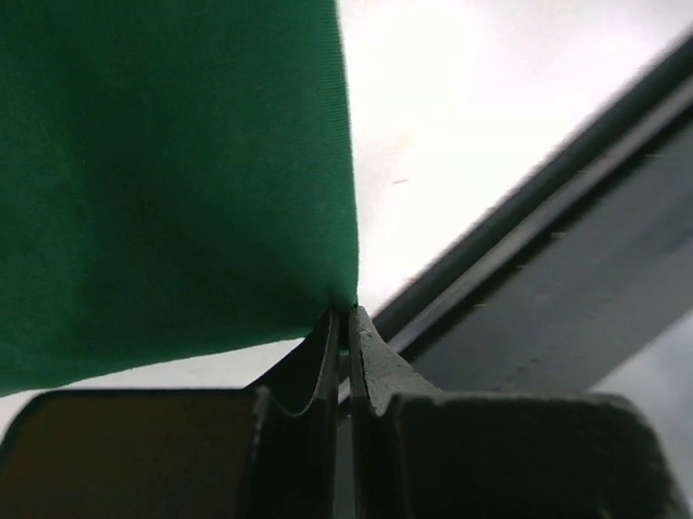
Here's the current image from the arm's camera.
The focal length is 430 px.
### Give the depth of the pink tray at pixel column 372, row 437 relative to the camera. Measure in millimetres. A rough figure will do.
No pink tray in this image

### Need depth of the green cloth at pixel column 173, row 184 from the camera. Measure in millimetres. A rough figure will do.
131

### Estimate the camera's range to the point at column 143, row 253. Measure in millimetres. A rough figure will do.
141

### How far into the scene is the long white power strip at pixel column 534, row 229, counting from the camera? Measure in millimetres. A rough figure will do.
Long white power strip not visible

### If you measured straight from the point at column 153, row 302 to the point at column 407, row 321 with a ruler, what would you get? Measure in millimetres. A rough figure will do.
110

